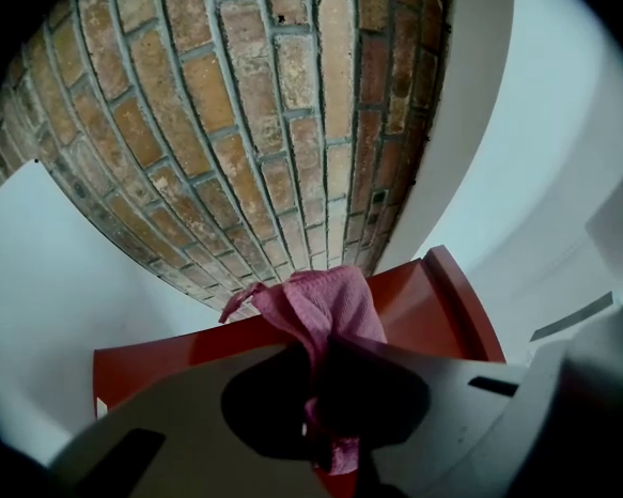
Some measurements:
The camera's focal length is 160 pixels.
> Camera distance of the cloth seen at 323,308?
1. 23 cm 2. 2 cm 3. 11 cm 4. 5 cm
3
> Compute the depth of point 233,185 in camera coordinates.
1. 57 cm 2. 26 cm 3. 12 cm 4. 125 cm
2
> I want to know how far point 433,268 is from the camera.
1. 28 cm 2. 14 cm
2
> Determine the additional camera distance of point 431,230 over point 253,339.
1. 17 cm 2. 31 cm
1
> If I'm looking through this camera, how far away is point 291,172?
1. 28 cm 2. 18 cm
1
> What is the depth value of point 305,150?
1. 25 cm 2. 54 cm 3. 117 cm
1
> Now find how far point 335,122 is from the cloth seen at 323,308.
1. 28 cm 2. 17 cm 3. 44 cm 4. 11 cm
1
